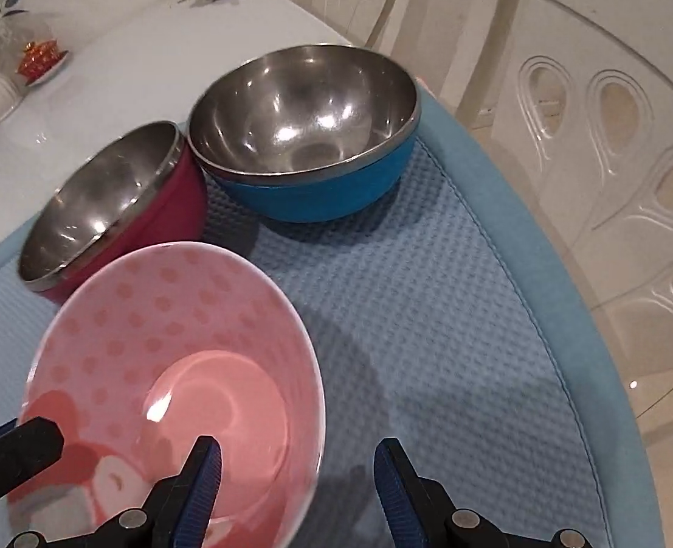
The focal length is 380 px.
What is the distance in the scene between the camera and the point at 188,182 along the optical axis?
0.524 ft

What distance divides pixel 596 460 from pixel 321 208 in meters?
0.174

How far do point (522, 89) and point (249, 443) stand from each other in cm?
31.1

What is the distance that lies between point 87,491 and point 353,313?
150mm

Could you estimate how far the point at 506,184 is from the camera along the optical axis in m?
0.199

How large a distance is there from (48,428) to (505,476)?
7.38 inches

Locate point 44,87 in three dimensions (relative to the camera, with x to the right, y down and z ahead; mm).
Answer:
(-540, -410, 503)

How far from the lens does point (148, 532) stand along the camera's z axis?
58 mm

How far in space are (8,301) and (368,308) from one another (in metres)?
0.287

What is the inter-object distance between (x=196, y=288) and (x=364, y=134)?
0.389 feet

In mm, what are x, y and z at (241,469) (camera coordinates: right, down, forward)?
(-42, 87, 146)

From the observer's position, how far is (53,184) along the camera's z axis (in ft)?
0.975

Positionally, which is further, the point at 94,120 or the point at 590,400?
the point at 94,120

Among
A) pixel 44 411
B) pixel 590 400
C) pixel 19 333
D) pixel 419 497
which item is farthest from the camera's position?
pixel 19 333

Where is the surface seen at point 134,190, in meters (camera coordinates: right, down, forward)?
(-0.116, -0.054, 0.194)

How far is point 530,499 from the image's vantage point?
12.5 cm

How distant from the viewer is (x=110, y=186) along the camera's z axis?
0.642 ft

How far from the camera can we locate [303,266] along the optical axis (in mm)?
193

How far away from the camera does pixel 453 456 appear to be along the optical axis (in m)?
0.140

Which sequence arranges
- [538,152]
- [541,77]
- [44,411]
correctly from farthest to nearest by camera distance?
1. [538,152]
2. [541,77]
3. [44,411]

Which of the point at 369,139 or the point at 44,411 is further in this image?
the point at 369,139

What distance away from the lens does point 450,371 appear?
0.158 metres

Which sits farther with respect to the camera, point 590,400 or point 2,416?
point 2,416
